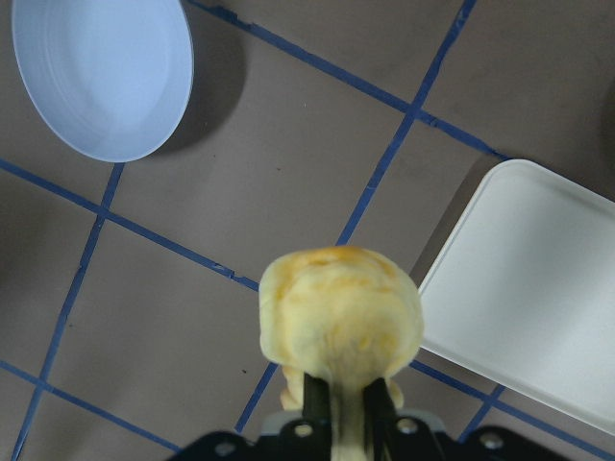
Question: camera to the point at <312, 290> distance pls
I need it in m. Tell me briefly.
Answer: Estimated at 0.16 metres.

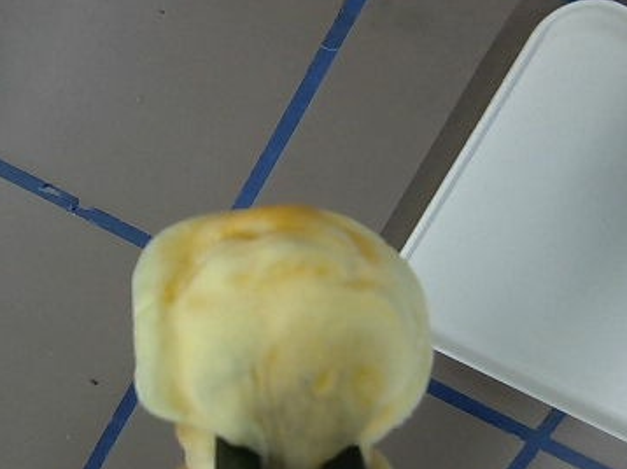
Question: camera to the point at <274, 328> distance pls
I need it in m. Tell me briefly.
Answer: Estimated at 0.15 metres.

